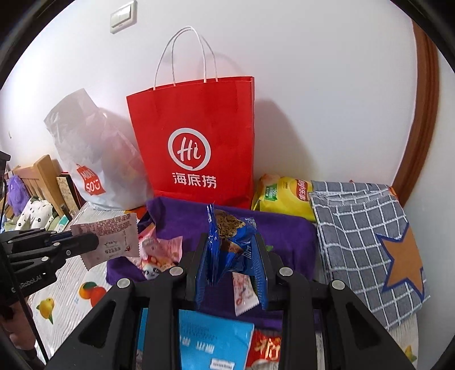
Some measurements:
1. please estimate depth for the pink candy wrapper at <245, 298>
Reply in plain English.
About 19.9 cm.
